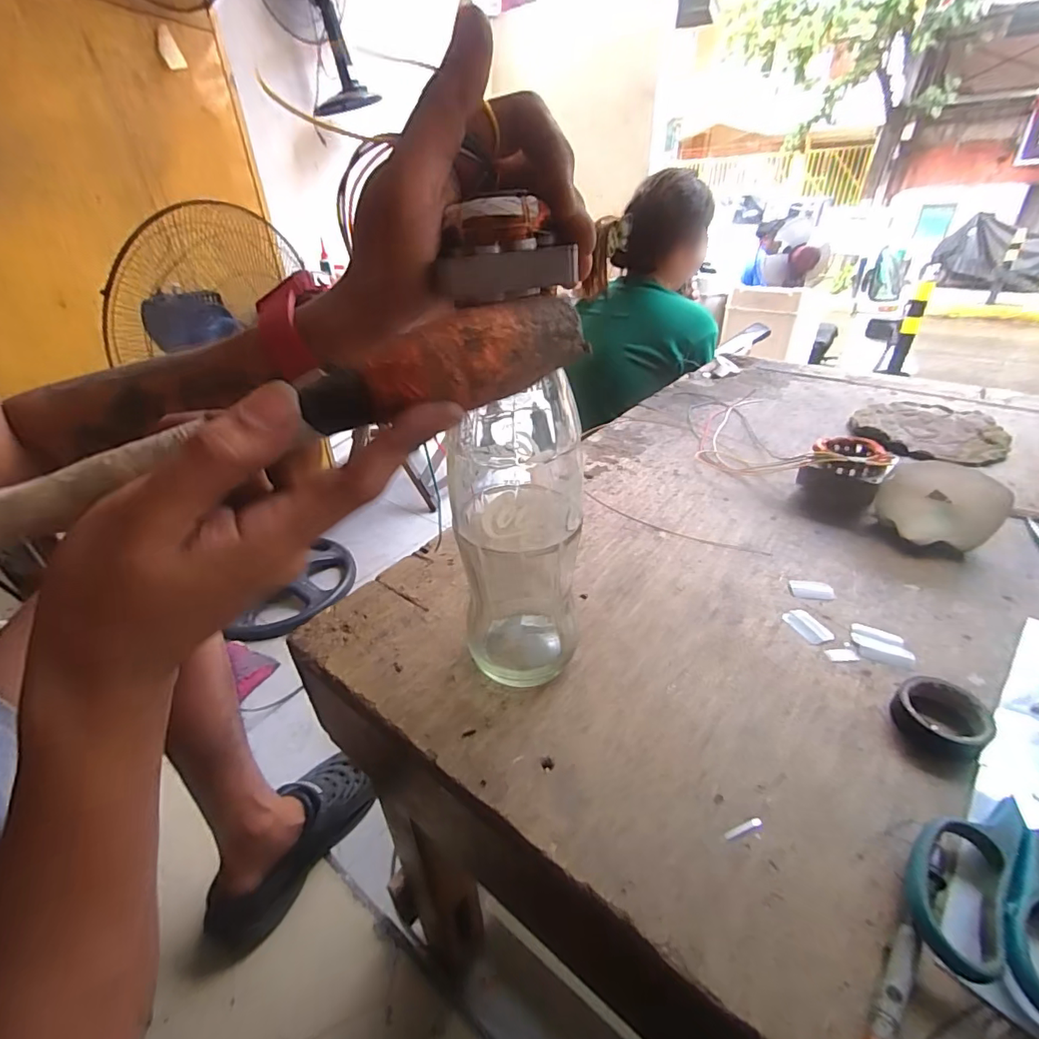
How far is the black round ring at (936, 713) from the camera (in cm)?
30.2
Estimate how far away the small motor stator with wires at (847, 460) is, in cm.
52.1
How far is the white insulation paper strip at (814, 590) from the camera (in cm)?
41.4
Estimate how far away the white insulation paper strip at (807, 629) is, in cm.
37.9
